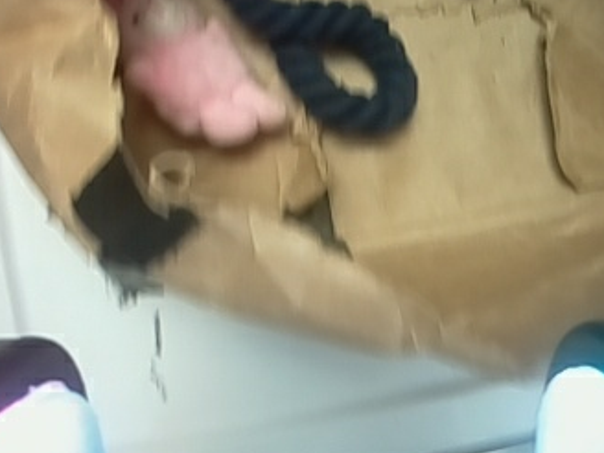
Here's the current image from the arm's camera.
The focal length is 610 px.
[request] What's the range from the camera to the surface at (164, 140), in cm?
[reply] 24.2 centimeters.
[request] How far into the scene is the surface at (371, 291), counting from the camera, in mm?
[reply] 139 millimeters.
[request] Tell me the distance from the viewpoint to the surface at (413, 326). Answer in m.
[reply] 0.138 meters.
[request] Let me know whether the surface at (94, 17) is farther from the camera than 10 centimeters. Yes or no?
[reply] Yes.
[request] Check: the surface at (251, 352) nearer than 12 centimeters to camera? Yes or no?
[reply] No.
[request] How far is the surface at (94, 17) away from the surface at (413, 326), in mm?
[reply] 117 millimeters.
